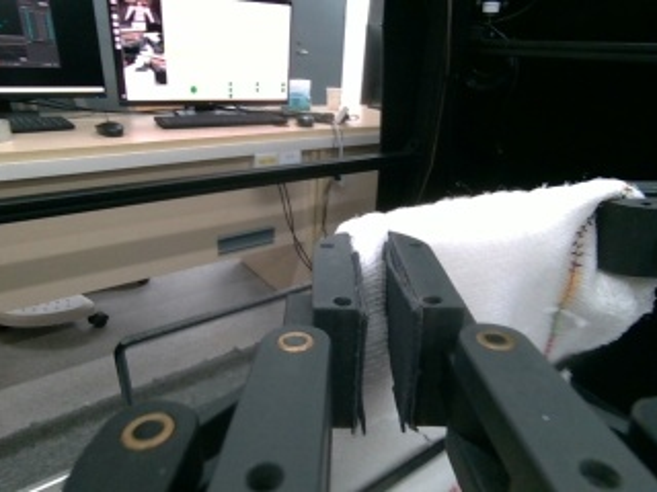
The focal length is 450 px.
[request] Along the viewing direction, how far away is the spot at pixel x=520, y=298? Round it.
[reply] 5 in.
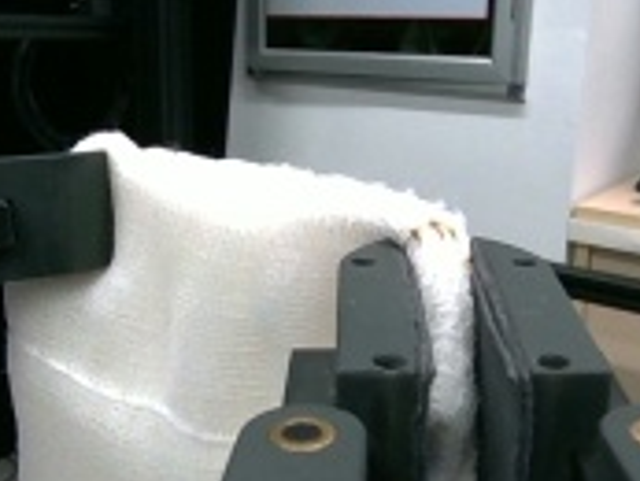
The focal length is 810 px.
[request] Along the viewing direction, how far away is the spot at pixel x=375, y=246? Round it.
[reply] 4 in.
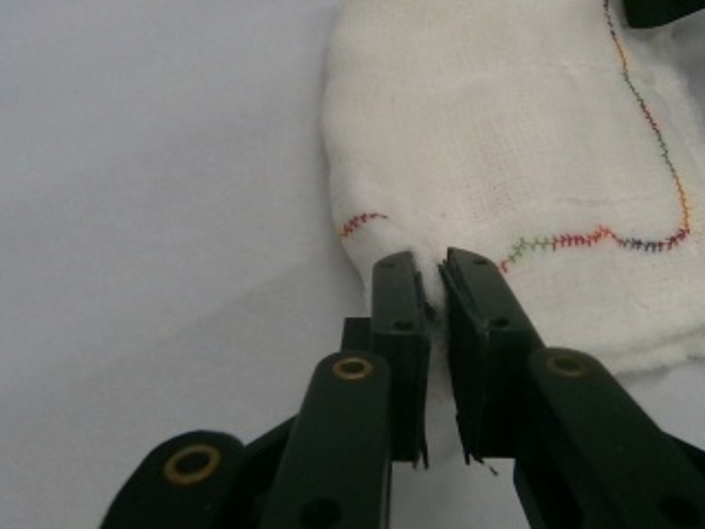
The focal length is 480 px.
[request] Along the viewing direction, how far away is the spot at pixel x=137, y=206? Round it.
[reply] 5 in.
